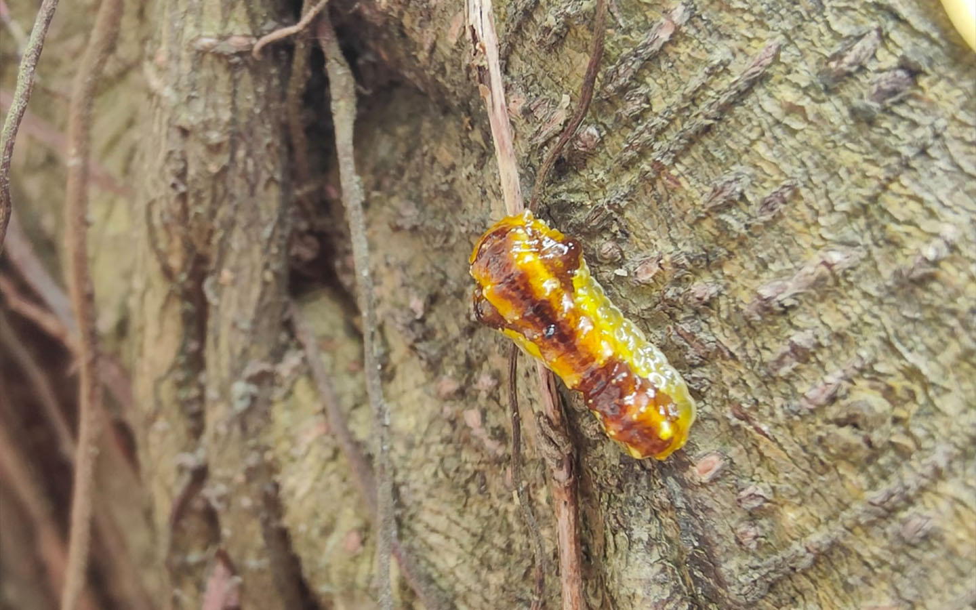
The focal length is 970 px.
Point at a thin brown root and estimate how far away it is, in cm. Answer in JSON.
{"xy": [362, 296], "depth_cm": 11.9}
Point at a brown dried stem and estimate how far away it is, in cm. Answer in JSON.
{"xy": [360, 463], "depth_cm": 12.7}
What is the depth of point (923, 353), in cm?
9.2
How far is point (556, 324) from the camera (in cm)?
10.1
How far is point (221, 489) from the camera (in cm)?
13.3
